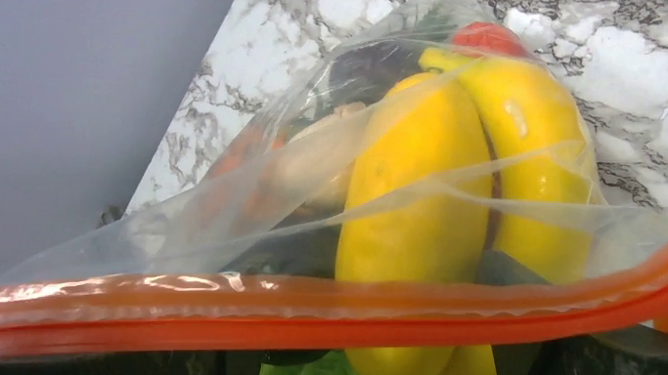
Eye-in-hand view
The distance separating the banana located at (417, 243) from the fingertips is 1 inch.
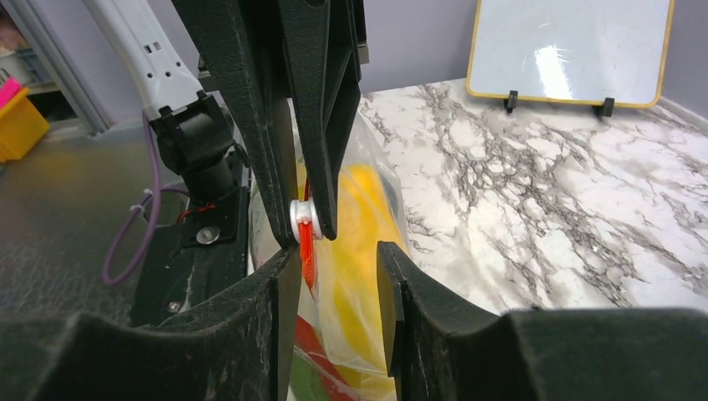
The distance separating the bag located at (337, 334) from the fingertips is 2 inches.
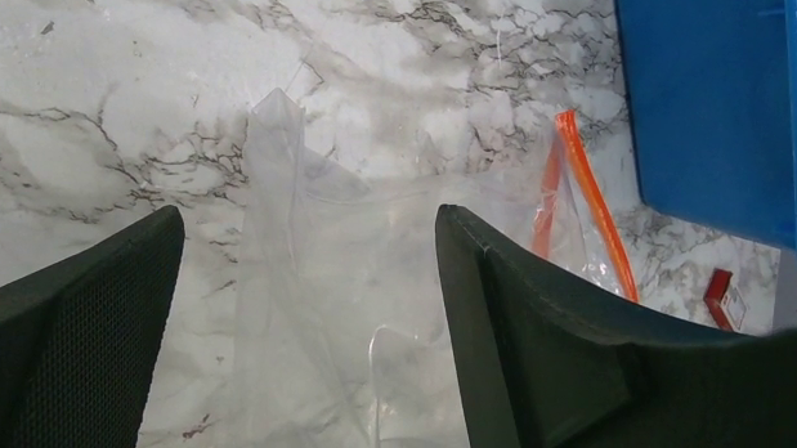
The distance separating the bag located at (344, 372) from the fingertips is 7 inches.
